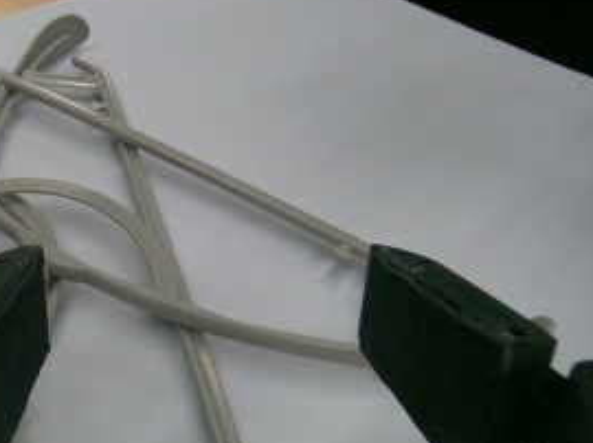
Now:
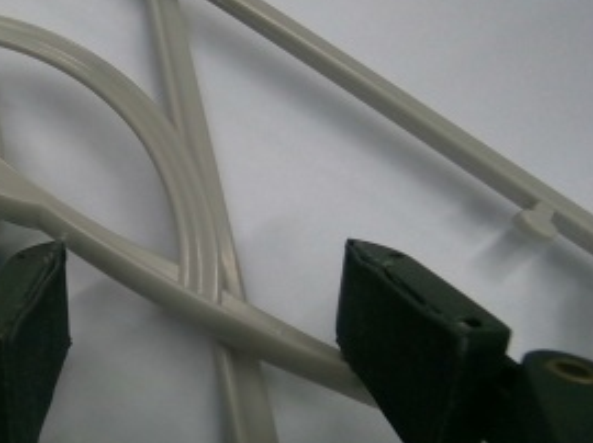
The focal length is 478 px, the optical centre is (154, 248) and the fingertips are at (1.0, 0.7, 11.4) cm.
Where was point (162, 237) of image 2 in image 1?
[145, 279]
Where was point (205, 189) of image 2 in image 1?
[165, 254]
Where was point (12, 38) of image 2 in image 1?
[53, 189]
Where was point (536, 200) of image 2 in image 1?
[340, 241]
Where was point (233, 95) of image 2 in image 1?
[177, 206]
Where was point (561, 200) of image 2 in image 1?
[352, 239]
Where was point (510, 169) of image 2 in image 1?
[328, 227]
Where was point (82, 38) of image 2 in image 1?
[90, 185]
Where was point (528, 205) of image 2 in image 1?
[337, 244]
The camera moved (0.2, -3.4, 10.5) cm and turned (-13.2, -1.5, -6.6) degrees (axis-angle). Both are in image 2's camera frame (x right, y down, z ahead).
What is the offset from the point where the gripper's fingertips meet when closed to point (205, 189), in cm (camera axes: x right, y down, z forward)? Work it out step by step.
Match in image 1: (165, 254)
Lens distortion: small
Corrected for the turn = (165, 254) rotated by (13.2, 1.5, 6.6) degrees = (184, 144)
Disparity in y = 144 - 189 = -45 px
Pixels from centre = 144 - 248 = -104 px
Depth = (focal length * move down - pixels from centre * move ahead) / disparity = (478 * (-3.4) - (-104) * 10.5) / (-45) = (-1625.2 - (-1092)) / (-45) = -533.2 / (-45) = 11.8 cm
Right of the camera = (x - centre x) * depth / focal length = (205 - 154) * 11.8 / 478 = 1.3 cm
Down from the camera = (y - centre y) * depth / focal length = (189 - 248) * 11.8 / 478 = -1.5 cm
From the fingertips = (right, down, depth) - fingertips = (1.3, -1.5, 11.8) - (1.0, 0.7, 11.4) = (0.3, -2.2, 0.4) cm
Would closing now pinch that exact spot? no
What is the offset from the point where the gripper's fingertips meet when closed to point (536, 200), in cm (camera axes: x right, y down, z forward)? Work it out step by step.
Match in image 1: (340, 241)
Lens distortion: small
Corrected for the turn = (340, 241) rotated by (13.2, 1.5, 6.6) degrees = (366, 151)
Disparity in x = 366 - 536 = -170 px
Pixels from centre = 366 - 154 = 212 px
Depth = (focal length * move right - pixels from centre * move ahead) / disparity = (478 * 0.2 - 212 * 10.5) / (-170) = (95.6 - 2226) / (-170) = -2130.4 / (-170) = 12.5 cm
Right of the camera = (x - centre x) * depth / focal length = (536 - 154) * 12.5 / 478 = 10.0 cm
Down from the camera = (y - centre y) * depth / focal length = (200 - 248) * 12.5 / 478 = -1.3 cm
From the fingertips = (right, down, depth) - fingertips = (10.0, -1.3, 12.5) - (1.0, 0.7, 11.4) = (9.0, -2.0, 1.1) cm
Would closing now pinch that exact spot? no
